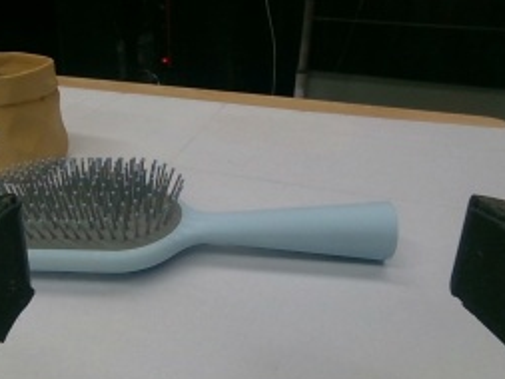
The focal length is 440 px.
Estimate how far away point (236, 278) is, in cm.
22.0
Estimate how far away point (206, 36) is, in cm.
178.7
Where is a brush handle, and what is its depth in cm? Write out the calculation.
Pixel: (346, 232)
Edge pixels: (186, 230), (396, 230)
Size in pixels = 396 - 186 = 210 px
True size: about 10.5 cm
Distance = focal length * true size / size in pixels = 440 * 10.5 / 210 = 22.0 cm
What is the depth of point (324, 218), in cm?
22.1
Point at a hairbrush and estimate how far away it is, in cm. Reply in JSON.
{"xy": [110, 222], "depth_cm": 21.7}
